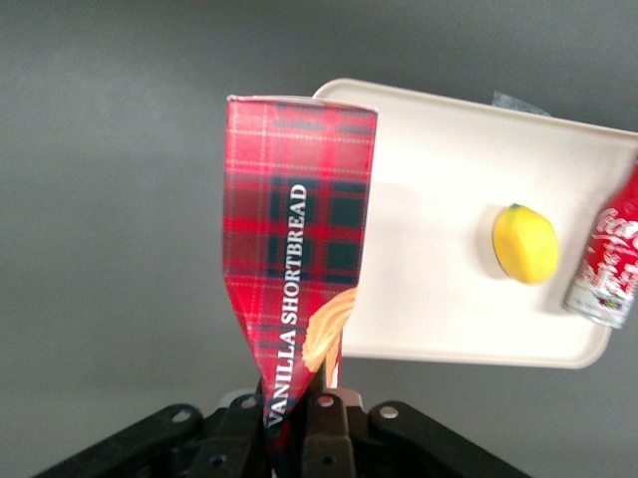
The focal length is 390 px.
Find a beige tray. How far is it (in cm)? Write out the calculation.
Location: (455, 159)
Endpoints: (439, 361), (479, 105)
Size in the image = √((479 − 439)² + (361 − 105)²) = 259 px
Physical size ≈ 27.3 cm
Depth = focal length × physical size / size in the image = 390 × 27.3 / 259 = 41.1 cm
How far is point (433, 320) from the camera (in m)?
0.418
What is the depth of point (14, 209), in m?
0.336
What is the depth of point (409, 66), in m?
0.360
